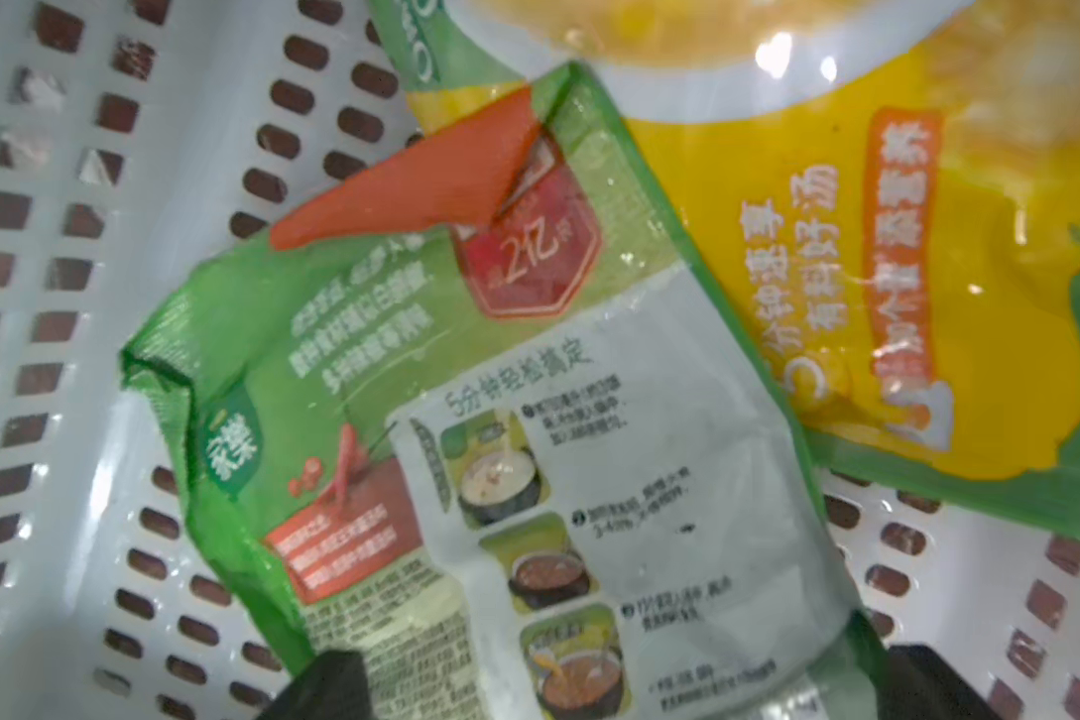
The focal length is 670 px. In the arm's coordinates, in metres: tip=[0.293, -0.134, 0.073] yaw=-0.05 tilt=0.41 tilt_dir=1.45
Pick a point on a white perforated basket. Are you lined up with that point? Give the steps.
White perforated basket: pixel (24, 58)
Spot straight below the gripper: (619, 636)
Gap right in the picture ~ -0.100 m
Gap up in the picture ~ 0.087 m
Picture right, in the arm's axes = (cos(yaw), sin(yaw)) = (cos(-0.05), sin(-0.05)) = (0.999, -0.050)
Picture up, in the arm's axes = (-sin(yaw), cos(yaw)) = (0.050, 0.999)
Move = gap right * picture right + gap up * picture up = -0.100 * (0.999, -0.050) + 0.087 * (0.050, 0.999) = (-0.096, 0.092) m
Target = tip + move = (0.293, -0.134) + (-0.096, 0.092) = (0.197, -0.042) m
Distance to move = sqrt((-0.096)**2 + 0.092**2) = 0.133 m
Lined up (within 0.02 m)? 0.133 >= 0.02, so no
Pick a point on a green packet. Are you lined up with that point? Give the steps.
Green packet: pixel (487, 445)
Spot straight below the gripper: (619, 636)
Gap right in the picture ~ -0.021 m
Gap up in the picture ~ 0.028 m
Picture right, in the arm's axes = (cos(yaw), sin(yaw)) = (cos(-0.05), sin(-0.05)) = (0.999, -0.050)
Picture up, in the arm's axes = (-sin(yaw), cos(yaw)) = (0.050, 0.999)
Move = gap right * picture right + gap up * picture up = -0.021 * (0.999, -0.050) + 0.028 * (0.050, 0.999) = (-0.020, 0.029) m
Target = tip + move = (0.293, -0.134) + (-0.020, 0.029) = (0.273, -0.105) m
Distance to move = sqrt((-0.020)**2 + 0.029**2) = 0.035 m
Lined up (within 0.02 m)? 0.035 >= 0.02, so no
